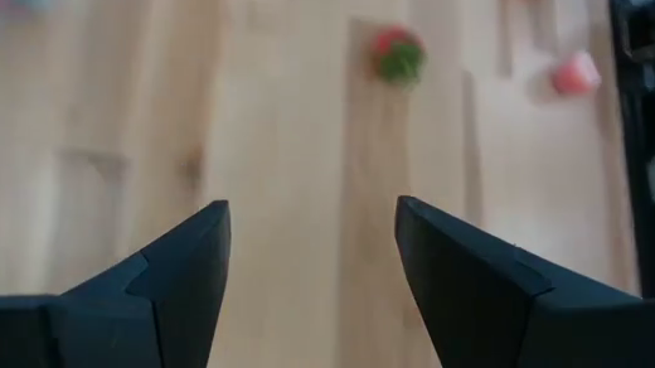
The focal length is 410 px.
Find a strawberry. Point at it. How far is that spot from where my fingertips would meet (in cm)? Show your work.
Where the fingertips would meet: pixel (311, 216), depth ≈ 11.0 cm
Strawberry: pixel (399, 57), depth ≈ 26.1 cm
Forward = object depth - fingertip depth = 26.1 - 11.0 = 15.1 cm
Right of the fingertips ≈ 7.1 cm
Down from the fingertips ≈ -7.5 cm
Total distance = sqrt(forward^2 + right^2 + down^2) = sqrt(15.1^2 + 7.1^2 + (-7.5)^2) = 18.3 cm
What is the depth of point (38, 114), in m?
0.233
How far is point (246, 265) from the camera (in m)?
0.241
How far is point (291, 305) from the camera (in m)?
0.242
